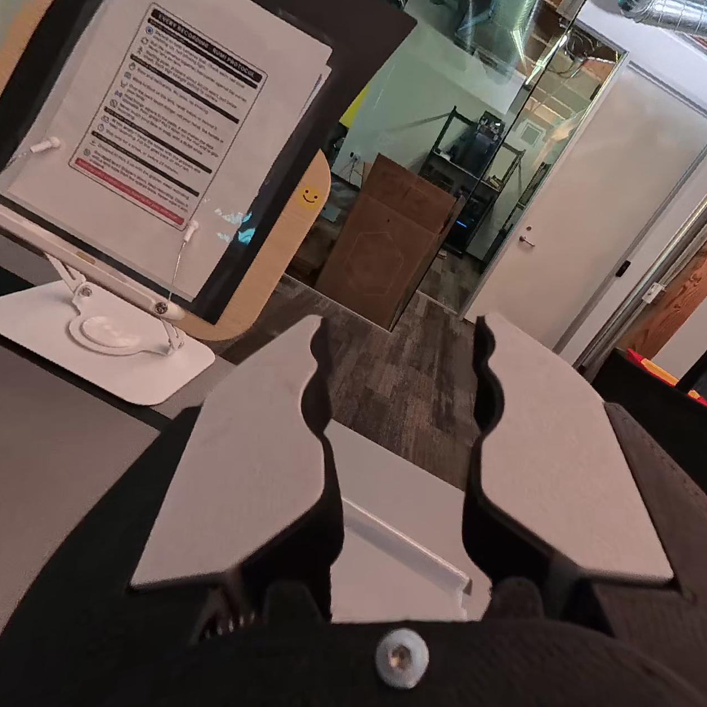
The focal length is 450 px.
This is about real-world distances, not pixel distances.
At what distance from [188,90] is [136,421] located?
34.7 cm

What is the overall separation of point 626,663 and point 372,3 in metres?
0.637

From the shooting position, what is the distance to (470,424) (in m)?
2.466

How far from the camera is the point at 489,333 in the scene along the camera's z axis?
112 mm

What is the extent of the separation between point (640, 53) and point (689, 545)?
13.932 ft

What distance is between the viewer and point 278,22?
1.464 feet

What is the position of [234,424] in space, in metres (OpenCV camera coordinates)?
(-0.022, 0.014, 0.092)

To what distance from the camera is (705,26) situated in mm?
2521

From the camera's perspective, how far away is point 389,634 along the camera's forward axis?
53mm

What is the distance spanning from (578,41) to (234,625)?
470.4cm

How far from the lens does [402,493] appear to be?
619 millimetres

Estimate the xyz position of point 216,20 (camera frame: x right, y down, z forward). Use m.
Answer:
(-0.128, -0.324, 0.452)

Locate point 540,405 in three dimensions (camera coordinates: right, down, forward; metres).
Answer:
(0.039, 0.011, 0.088)

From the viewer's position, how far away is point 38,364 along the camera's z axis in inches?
21.08

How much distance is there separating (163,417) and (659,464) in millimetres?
548

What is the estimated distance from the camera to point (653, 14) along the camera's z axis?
255.2 centimetres

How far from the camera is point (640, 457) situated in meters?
0.074

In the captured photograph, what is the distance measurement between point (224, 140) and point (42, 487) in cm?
35.7
